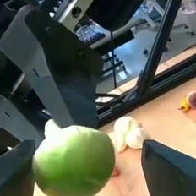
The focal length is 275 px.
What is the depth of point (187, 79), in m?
0.577
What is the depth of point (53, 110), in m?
0.119
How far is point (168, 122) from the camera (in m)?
0.481
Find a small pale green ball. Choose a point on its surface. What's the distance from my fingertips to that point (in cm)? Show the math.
Where the fingertips would meet: pixel (93, 155), depth ≈ 11.0 cm
Small pale green ball: pixel (74, 163), depth ≈ 9.0 cm
Ahead = object depth − fingertip depth = 9.0 − 11.0 = -2.0 cm
Right of the fingertips ≈ -0.8 cm
Down from the fingertips ≈ -0.1 cm
Total distance = √(ahead² + right² + down²) = √((-2.0)² + (-0.8)² + (-0.1)²) = 2.2 cm
